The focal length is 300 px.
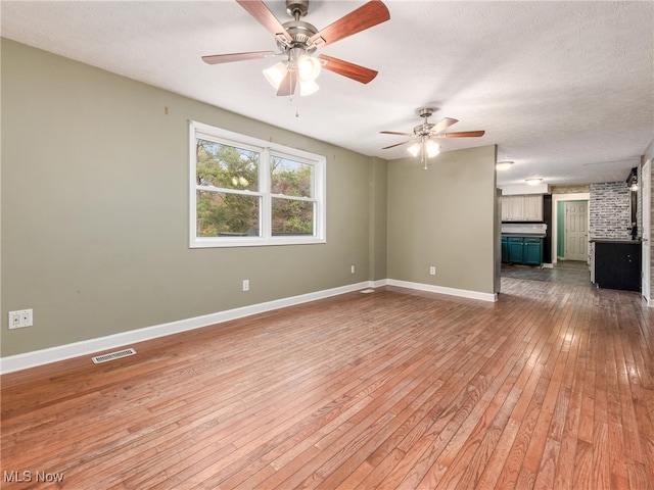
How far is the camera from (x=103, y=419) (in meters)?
1.80

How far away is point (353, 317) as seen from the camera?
3.86m

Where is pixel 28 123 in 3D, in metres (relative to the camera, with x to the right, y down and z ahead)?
(-2.35, -0.96, 2.39)

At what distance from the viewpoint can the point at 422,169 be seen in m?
5.63

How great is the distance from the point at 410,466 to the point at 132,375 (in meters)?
2.08

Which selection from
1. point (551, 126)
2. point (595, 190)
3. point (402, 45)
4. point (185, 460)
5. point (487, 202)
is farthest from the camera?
point (595, 190)

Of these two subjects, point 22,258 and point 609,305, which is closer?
point 22,258

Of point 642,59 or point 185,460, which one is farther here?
point 642,59

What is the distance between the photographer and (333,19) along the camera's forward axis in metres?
2.06

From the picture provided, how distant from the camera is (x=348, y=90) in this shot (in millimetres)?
3008

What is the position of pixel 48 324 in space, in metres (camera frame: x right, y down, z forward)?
(-2.29, 0.65, 2.50)

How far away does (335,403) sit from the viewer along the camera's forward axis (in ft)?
6.47

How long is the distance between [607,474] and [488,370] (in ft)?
3.48

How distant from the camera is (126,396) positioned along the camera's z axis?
2.04 metres

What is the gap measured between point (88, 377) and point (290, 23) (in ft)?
9.35

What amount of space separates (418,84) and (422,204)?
301 centimetres

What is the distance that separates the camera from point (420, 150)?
158 inches

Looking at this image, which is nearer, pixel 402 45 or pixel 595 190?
pixel 402 45

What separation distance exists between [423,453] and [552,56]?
294cm

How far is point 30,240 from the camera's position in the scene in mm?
2412

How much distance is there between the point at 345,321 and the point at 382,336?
0.64 metres

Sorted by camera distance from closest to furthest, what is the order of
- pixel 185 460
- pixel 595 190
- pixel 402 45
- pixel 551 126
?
pixel 185 460 < pixel 402 45 < pixel 551 126 < pixel 595 190

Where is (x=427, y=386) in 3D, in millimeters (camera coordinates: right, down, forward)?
(726, 1021, 2199)
